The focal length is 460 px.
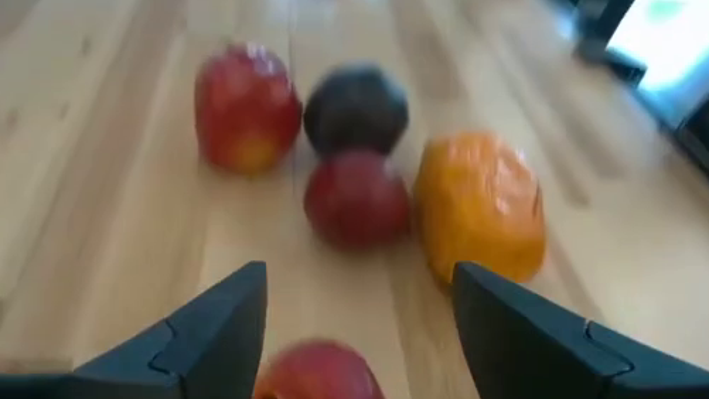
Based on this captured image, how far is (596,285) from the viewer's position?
9.40 inches

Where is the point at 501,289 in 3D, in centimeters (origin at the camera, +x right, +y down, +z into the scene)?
(2.8, 1.7, 9.0)

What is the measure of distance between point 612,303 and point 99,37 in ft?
1.21

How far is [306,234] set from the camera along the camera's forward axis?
230mm

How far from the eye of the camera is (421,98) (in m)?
0.33

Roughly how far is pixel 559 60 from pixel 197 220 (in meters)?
0.34

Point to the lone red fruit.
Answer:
[321, 395]

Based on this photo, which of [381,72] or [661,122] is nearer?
[381,72]

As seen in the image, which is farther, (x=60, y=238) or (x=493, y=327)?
(x=60, y=238)

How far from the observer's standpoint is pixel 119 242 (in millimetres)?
207

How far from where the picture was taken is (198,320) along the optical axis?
7.1 cm

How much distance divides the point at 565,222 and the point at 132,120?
0.26 metres

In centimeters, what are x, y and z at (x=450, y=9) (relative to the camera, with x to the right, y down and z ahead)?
(9.2, -18.4, 45.0)

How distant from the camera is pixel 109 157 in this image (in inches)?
9.56

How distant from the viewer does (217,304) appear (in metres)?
0.08

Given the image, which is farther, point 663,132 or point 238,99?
point 663,132

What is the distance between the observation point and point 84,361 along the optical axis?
0.552 feet

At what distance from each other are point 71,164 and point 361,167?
0.513 ft
